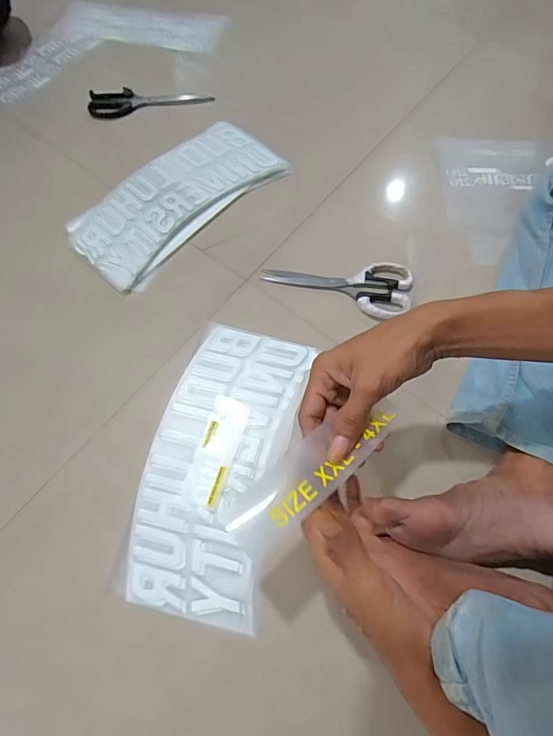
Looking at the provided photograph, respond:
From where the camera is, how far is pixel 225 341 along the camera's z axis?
1.766ft

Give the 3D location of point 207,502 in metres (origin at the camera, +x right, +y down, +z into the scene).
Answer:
(-0.075, 0.145, 0.459)

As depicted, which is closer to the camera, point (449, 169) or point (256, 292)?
point (256, 292)

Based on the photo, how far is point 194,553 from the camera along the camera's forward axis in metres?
0.442

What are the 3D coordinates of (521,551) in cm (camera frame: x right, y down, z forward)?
(23.5, 17.6, 40.6)

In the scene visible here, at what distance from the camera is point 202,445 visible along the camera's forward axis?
0.485 meters

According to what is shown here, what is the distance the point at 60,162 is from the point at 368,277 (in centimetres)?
53.3

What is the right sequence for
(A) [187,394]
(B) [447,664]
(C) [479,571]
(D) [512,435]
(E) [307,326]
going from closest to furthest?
(B) [447,664] → (C) [479,571] → (D) [512,435] → (A) [187,394] → (E) [307,326]

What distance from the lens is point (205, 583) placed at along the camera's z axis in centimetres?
43.1

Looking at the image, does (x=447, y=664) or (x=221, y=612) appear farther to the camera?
(x=221, y=612)

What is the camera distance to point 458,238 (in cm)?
60.3

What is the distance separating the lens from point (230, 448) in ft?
1.590

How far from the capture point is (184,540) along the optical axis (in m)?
0.446

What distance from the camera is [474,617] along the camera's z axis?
25.0cm

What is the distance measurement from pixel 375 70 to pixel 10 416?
1.394m

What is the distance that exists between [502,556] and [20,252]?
0.770 m

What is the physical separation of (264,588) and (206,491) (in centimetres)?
11.5

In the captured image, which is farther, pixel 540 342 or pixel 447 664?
pixel 540 342

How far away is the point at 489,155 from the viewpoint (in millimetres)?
684

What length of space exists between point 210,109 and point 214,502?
666 mm

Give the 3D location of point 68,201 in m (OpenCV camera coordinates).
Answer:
(-0.329, -0.263, 0.671)

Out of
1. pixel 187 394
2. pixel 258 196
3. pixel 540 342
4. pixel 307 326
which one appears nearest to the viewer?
pixel 540 342

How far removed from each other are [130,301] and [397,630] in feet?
1.555
